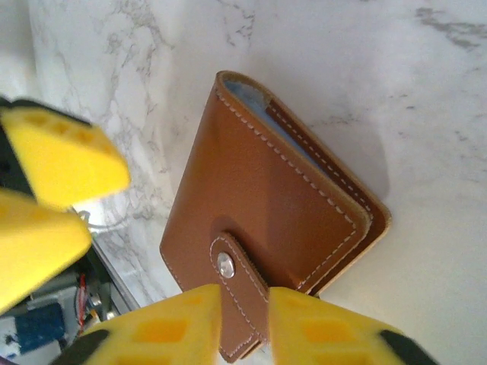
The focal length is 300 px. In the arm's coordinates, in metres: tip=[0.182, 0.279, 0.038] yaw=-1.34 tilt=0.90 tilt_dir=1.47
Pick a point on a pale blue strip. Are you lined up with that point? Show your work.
Pale blue strip: at (245, 97)
Going straight down, the gripper lands at: (263, 292)
Gap right in the image ≈ -0.014 m
Gap up in the image ≈ 0.064 m
Image right, in the arm's axes = (cos(yaw), sin(yaw)) = (cos(-1.34), sin(-1.34)) = (0.229, -0.973)
Image up, in the arm's axes = (-sin(yaw), cos(yaw)) = (0.973, 0.229)
Move = gap right · image right + gap up · image up = -0.014 · (0.229, -0.973) + 0.064 · (0.973, 0.229) = (0.059, 0.028) m
Goal = tip + move = (0.182, 0.279) + (0.059, 0.028) = (0.241, 0.307) m
Distance to move = √(0.059² + 0.028²) = 0.065 m
Lined up (within 0.02 m)? 0.065 ≥ 0.02, so no
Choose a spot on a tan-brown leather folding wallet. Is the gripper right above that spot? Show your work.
Tan-brown leather folding wallet: at (265, 213)
Going straight down, the gripper lands at: (263, 292)
Gap right in the image ≈ 0.000 m
Gap up in the image ≈ 0.027 m
Image right, in the arm's axes = (cos(yaw), sin(yaw)) = (cos(-1.34), sin(-1.34)) = (0.229, -0.973)
Image up, in the arm's axes = (-sin(yaw), cos(yaw)) = (0.973, 0.229)
Move = gap right · image right + gap up · image up = 0.000 · (0.229, -0.973) + 0.027 · (0.973, 0.229) = (0.026, 0.006) m
Goal = tip + move = (0.182, 0.279) + (0.026, 0.006) = (0.208, 0.285) m
Distance to move = √(0.026² + 0.006²) = 0.027 m
Lined up (within 0.02 m)? 0.027 ≥ 0.02, so no
